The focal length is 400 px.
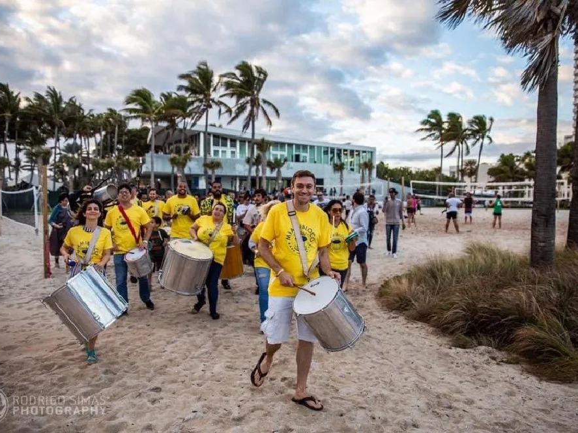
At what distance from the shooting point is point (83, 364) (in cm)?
422

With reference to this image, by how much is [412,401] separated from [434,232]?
13656 millimetres

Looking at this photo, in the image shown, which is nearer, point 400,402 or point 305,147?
point 400,402

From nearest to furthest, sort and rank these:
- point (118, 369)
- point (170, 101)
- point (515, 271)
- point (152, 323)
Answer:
point (118, 369) → point (152, 323) → point (515, 271) → point (170, 101)

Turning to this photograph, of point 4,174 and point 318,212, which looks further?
point 4,174

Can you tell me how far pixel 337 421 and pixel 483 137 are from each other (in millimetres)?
56080

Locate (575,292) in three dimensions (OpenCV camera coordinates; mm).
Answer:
(3918, 1043, 5508)

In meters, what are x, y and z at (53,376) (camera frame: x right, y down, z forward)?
(-2.33, 1.57, 3.96)

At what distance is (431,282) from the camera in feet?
23.0

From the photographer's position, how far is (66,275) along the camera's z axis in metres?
8.96

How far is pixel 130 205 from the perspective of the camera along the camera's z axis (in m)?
5.88

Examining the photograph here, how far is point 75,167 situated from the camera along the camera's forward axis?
4863cm

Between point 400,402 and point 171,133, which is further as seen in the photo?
point 171,133

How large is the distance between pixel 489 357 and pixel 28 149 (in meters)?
58.9

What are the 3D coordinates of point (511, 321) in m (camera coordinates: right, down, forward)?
(2.85, 1.35, 5.14)

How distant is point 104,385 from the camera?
12.5 ft

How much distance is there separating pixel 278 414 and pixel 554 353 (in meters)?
3.22

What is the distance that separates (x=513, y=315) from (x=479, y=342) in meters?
0.57

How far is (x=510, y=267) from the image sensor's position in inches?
283

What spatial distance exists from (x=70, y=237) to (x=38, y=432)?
90.4 inches

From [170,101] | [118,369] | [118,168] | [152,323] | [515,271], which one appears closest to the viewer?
[118,369]

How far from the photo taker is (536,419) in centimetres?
340

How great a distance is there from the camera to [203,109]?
117ft
